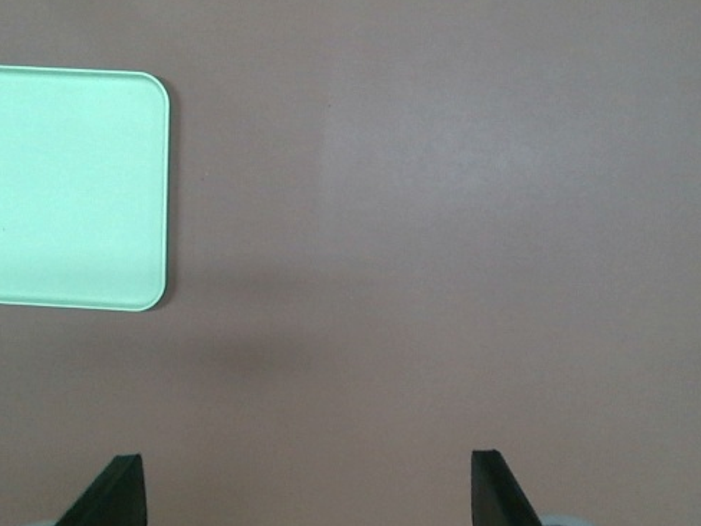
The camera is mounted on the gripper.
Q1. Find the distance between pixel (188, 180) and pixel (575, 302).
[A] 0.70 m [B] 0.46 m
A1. B

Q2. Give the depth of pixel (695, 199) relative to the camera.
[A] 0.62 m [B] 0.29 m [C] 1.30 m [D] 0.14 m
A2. A

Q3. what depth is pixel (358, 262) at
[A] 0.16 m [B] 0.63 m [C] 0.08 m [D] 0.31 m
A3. B

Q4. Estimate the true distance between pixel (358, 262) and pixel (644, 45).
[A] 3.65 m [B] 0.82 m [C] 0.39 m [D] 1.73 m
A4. C

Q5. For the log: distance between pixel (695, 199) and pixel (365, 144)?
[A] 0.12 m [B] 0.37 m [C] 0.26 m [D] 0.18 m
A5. B

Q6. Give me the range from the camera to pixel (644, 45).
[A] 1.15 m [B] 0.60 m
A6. B

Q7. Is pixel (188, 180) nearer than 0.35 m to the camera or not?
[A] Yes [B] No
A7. B

